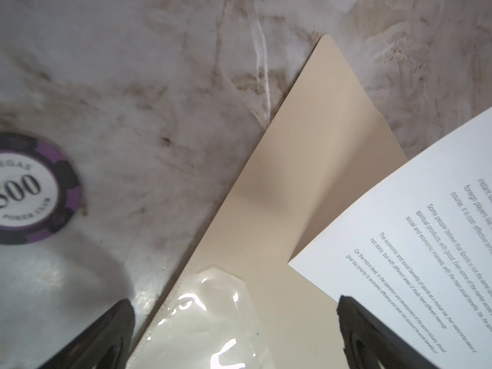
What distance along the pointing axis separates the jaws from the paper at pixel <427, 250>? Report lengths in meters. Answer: 0.047 m
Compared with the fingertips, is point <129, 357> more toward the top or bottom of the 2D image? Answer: bottom
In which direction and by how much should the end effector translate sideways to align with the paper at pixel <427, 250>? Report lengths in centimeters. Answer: 13.3 cm to the right
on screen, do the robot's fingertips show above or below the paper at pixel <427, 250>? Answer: below
